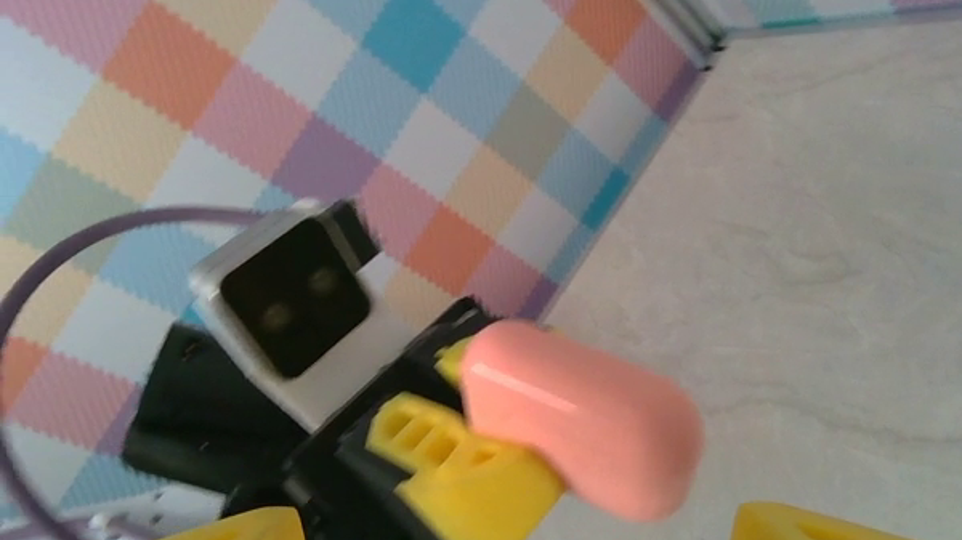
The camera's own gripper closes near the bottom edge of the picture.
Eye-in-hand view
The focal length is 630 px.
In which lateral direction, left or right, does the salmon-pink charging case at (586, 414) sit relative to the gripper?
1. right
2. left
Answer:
1
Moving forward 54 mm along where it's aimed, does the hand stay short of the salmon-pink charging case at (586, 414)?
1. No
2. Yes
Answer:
1
